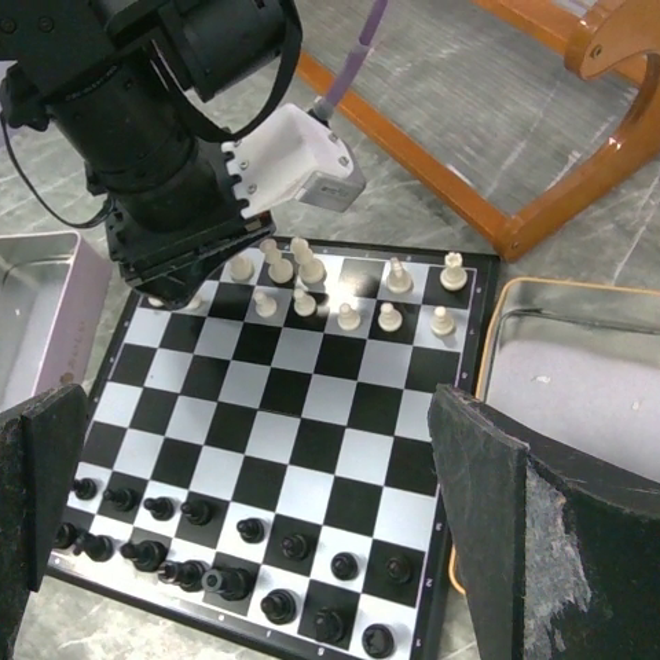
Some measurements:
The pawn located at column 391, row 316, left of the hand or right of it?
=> right
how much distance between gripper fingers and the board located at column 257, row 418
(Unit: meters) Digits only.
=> 0.266
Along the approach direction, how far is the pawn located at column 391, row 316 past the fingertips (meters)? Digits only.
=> 0.186
